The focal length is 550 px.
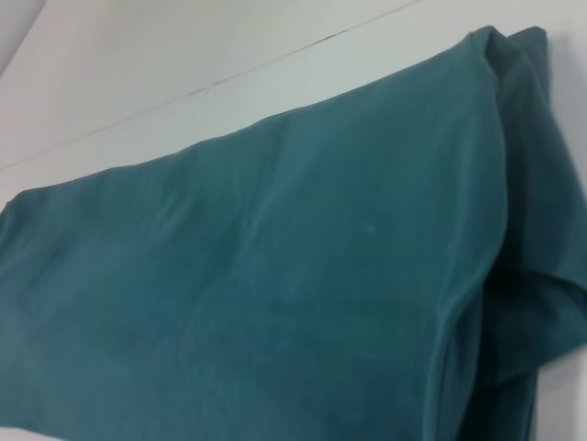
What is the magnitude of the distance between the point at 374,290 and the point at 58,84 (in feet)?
2.080

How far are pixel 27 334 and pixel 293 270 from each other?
252 mm

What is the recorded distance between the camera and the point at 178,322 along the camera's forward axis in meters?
0.342

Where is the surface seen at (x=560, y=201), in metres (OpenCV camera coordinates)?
(0.111, -0.009, 0.238)

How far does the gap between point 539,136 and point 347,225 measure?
10.3 cm

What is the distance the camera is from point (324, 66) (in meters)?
0.406

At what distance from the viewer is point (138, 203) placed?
451mm

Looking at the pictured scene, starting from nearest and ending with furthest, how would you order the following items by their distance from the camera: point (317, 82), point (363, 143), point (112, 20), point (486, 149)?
point (486, 149) < point (363, 143) < point (317, 82) < point (112, 20)

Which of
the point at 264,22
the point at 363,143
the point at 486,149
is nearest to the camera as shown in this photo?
the point at 486,149

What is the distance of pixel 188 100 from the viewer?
1.649 feet

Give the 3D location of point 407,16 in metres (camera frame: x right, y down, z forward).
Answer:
(0.074, -0.140, 0.380)

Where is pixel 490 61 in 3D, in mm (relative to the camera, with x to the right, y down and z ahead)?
(100, -85, 294)

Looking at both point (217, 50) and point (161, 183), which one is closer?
point (161, 183)

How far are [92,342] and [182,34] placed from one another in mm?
351

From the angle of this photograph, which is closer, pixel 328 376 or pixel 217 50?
pixel 328 376

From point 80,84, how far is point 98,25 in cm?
13.3

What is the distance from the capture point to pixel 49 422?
1.190ft

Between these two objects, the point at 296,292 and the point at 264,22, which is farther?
the point at 264,22

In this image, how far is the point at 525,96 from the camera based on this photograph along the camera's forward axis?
271mm

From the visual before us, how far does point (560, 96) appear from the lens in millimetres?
274

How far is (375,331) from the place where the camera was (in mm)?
255

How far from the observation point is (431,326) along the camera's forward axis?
0.790ft

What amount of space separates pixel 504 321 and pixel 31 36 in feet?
3.294
